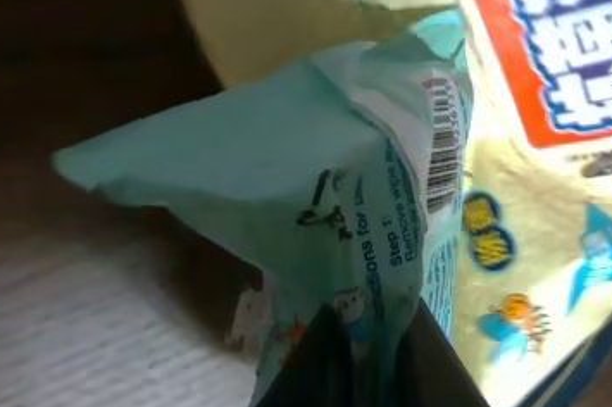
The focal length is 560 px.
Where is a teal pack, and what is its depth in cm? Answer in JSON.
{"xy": [302, 164], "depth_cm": 8.7}
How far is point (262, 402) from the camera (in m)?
0.06
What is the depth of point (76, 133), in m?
0.13
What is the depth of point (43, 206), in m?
0.13
